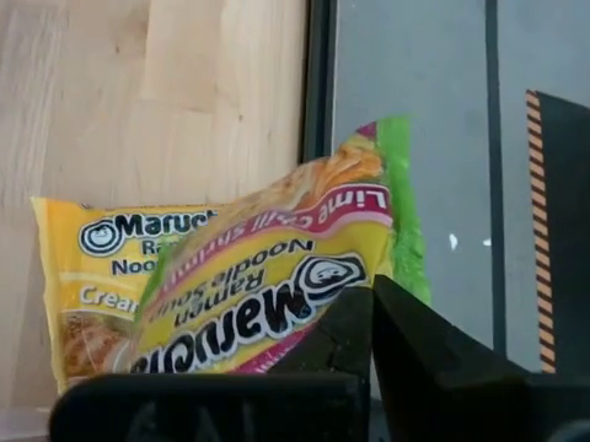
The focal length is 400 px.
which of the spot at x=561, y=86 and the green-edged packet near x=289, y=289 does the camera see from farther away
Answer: Of the spot at x=561, y=86 and the green-edged packet near x=289, y=289, the more distant from the viewpoint is the spot at x=561, y=86.
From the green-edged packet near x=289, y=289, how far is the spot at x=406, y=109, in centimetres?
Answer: The distance separating the green-edged packet near x=289, y=289 and the spot at x=406, y=109 is roughly 141.7 centimeters.
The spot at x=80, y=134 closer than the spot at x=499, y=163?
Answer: yes
